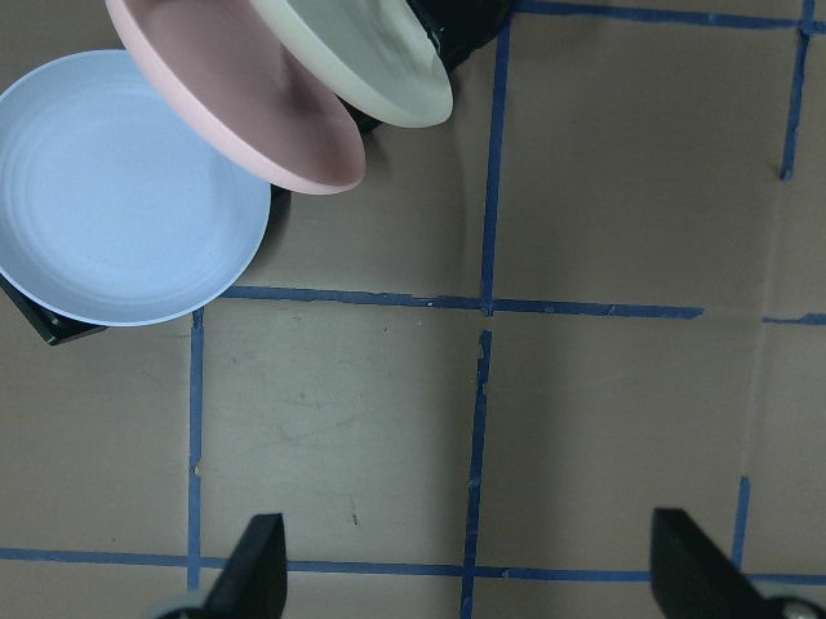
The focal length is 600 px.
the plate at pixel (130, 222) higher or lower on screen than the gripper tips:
Higher.
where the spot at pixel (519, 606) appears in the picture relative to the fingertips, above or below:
Below.
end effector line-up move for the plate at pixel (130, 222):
239 millimeters to the left, then 92 millimeters up.
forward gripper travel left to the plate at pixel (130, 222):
321 millimeters.
